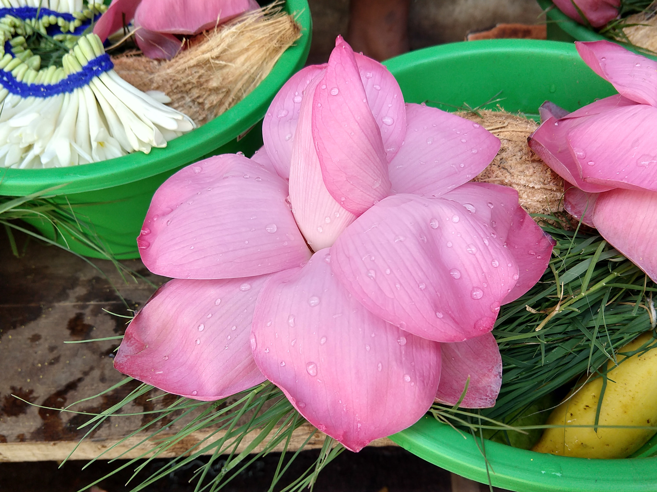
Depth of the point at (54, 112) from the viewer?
43.9 centimeters
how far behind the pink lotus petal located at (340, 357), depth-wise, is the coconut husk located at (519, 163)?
12.0 centimeters
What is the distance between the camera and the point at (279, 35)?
47.9 centimeters
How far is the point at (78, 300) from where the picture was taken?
48.7 centimeters
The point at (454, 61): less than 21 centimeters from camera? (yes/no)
No
